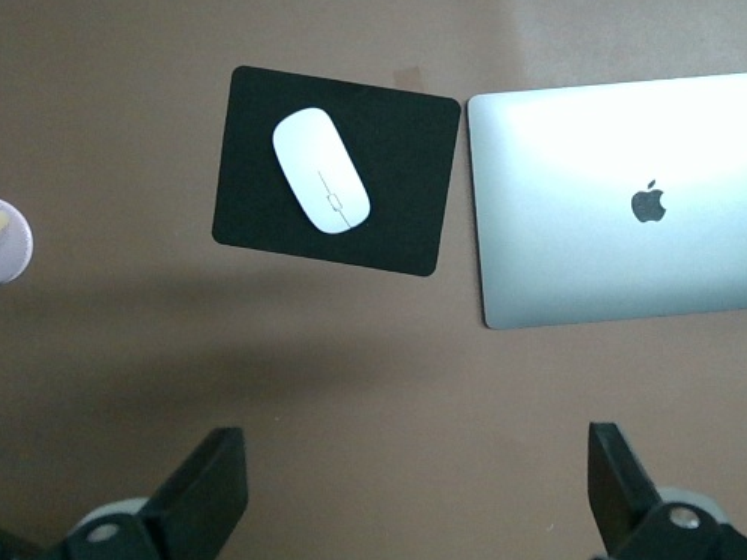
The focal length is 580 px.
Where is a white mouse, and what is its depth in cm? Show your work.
Pixel: (320, 173)
Edges: (292, 115), (347, 228)
Size in the image = √((347 - 292)² + (228 - 115)²) = 126 px
Real size ≈ 11.0 cm
Distance = focal length · real size / size in the image = 580 · 11.0 / 126 = 50.6 cm
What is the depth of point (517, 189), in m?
0.515
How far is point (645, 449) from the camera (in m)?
0.545
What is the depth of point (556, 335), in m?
0.536
